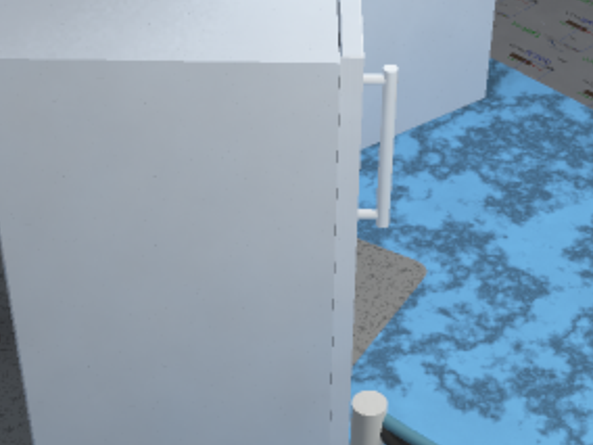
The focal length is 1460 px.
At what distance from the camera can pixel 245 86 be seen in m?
0.877

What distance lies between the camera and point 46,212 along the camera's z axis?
0.938m

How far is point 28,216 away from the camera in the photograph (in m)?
0.940

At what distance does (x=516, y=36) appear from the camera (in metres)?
2.835

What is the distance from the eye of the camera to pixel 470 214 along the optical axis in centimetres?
140.3

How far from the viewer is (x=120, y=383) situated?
1.033 metres
